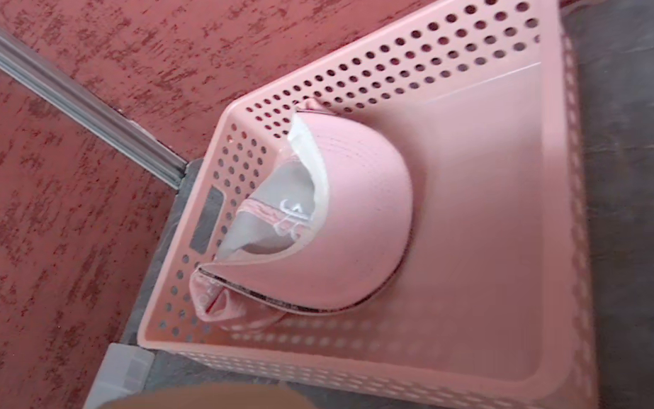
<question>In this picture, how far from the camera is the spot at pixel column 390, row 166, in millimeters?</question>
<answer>388 mm.</answer>
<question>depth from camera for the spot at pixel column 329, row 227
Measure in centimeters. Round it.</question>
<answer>41 cm.</answer>
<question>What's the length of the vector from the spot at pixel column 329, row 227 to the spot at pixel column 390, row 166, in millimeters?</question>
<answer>72 mm.</answer>
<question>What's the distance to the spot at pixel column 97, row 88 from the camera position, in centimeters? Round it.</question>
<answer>65 cm.</answer>
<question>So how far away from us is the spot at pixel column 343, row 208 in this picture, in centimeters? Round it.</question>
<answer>41 cm.</answer>
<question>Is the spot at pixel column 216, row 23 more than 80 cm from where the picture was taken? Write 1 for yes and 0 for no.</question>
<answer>0</answer>
